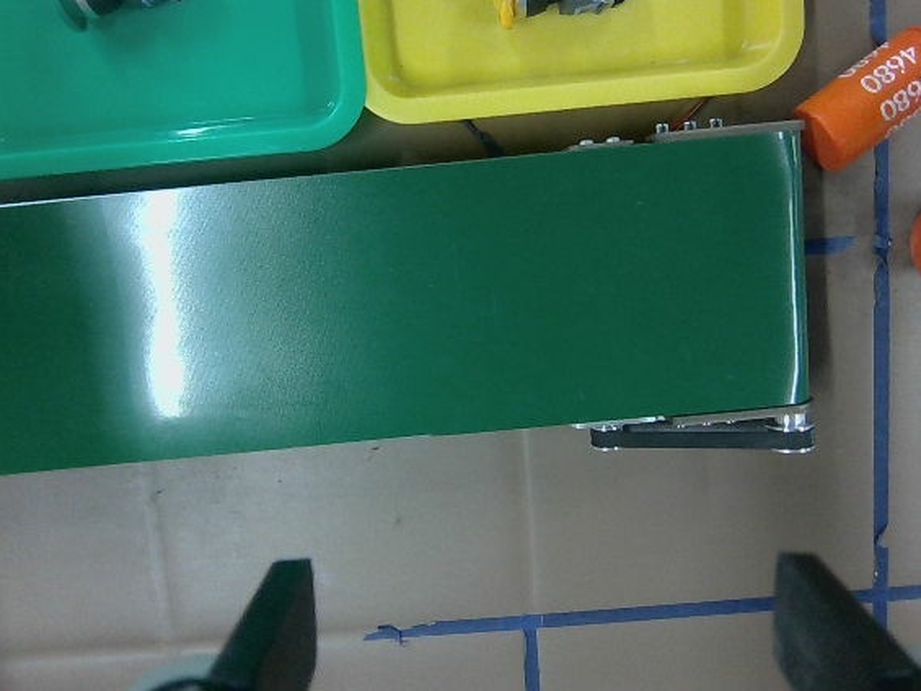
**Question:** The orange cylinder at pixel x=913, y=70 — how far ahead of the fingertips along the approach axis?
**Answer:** 0.273 metres

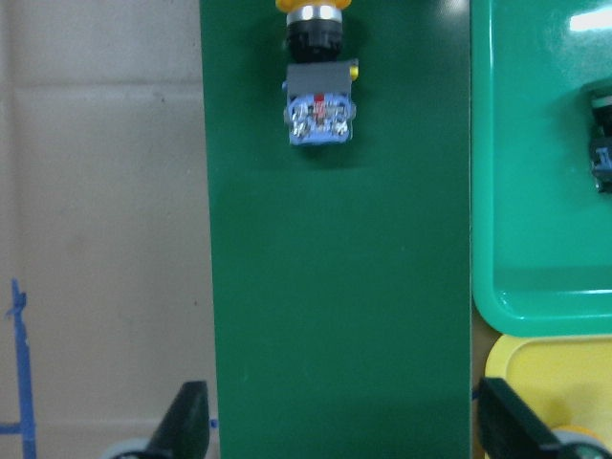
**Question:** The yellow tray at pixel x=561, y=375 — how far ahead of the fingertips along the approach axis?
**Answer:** 0.163 metres

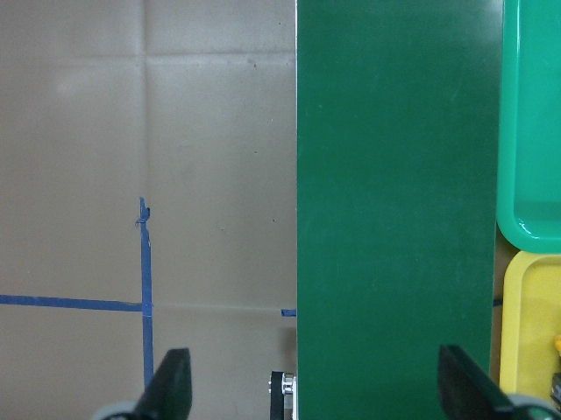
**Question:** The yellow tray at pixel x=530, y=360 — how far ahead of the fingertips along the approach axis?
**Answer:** 0.205 metres

